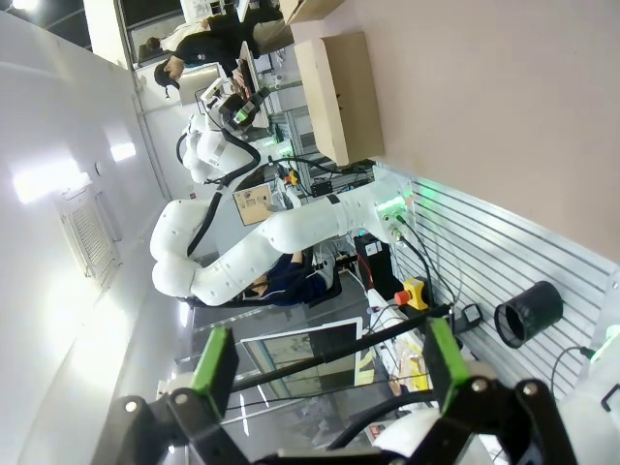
Camera distance of pixel (365, 237)? Reply in plain English. About 2.48 m.
Camera distance of the box at (339, 92)? Reply in plain English. About 0.58 m.
Camera distance of pixel (250, 241)? Reply in plain English. About 0.90 m.
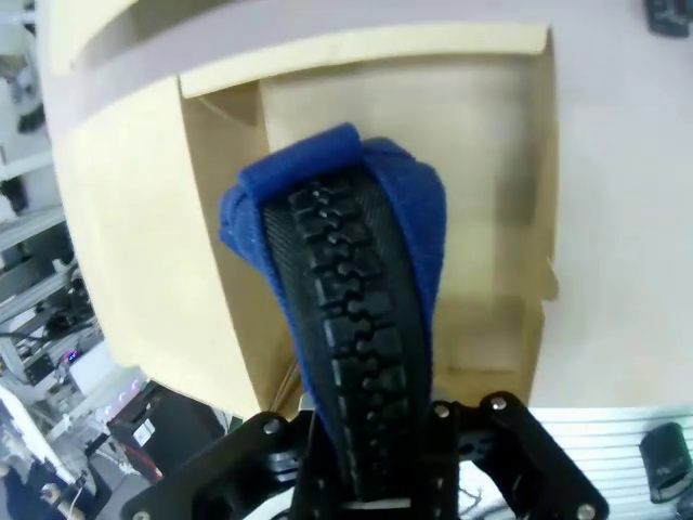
Camera distance of pixel (551, 278)? Reply in plain English. About 0.17 m.
Camera distance of pixel (181, 332)? Reply in plain English. About 0.27 m.
Camera distance of the box at (487, 163)? Reply in plain English. About 0.23 m.
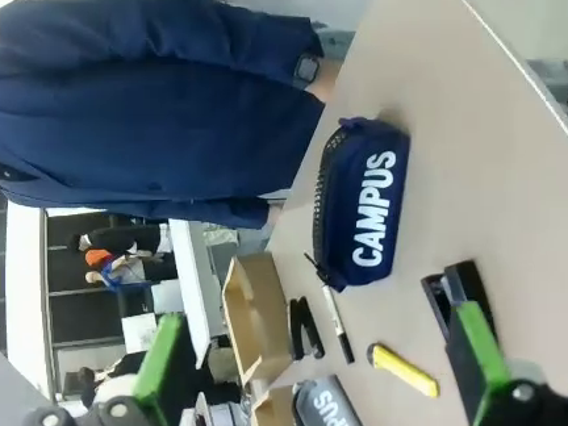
Camera distance of the navy pouch at (362, 205)? Reply in plain English. About 0.55 m.
Camera distance of pixel (108, 29)? Reply in plain English. About 0.65 m.
Camera distance of pixel (333, 226)? Reply in plain English. About 0.56 m.
